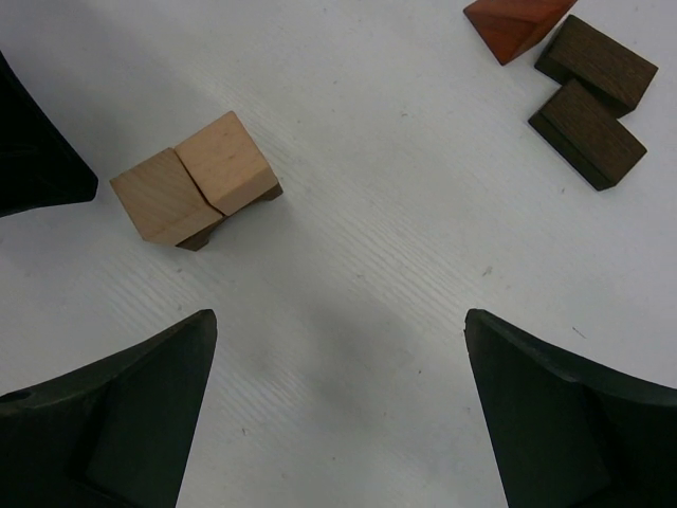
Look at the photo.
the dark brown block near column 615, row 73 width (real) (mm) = 31
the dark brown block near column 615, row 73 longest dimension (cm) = 5.9
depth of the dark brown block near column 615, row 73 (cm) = 23.0
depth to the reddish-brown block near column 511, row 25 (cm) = 21.8
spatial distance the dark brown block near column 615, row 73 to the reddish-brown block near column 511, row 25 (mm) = 67
